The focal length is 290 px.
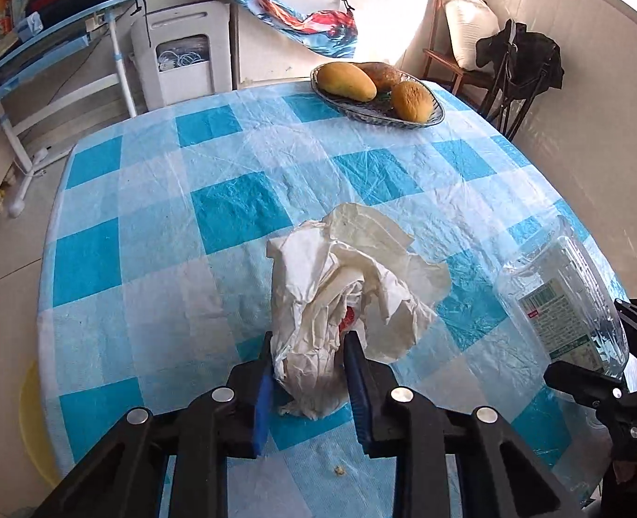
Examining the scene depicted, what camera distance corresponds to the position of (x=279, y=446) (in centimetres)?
10.8

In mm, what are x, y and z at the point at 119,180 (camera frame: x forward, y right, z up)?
(181, -155, 63)

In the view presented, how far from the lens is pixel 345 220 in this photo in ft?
0.414

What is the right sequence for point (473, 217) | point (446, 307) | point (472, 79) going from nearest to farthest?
1. point (446, 307)
2. point (473, 217)
3. point (472, 79)

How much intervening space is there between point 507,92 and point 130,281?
1.325 m

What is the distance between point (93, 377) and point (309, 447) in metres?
0.117

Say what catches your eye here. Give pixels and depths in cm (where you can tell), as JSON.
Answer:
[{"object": "yellow bin", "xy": [32, 424]}, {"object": "fruit bowl", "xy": [372, 113], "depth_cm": 26.3}, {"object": "small crumb", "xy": [337, 469], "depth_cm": 10.4}, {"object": "counter", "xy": [216, 207], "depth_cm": 17.7}]

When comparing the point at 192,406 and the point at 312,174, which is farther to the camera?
the point at 312,174

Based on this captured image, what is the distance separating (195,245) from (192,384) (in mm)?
81

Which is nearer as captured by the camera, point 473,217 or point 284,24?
point 473,217

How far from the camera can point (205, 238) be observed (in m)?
0.163

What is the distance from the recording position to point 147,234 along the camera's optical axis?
160mm

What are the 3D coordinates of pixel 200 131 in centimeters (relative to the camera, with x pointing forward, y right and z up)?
(22.1, -10.3, 11.4)

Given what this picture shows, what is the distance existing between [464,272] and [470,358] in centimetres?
5.8

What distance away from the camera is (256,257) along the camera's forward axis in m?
0.161

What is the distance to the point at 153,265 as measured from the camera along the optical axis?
0.488ft

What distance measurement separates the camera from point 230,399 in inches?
2.85

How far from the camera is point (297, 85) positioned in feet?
0.940
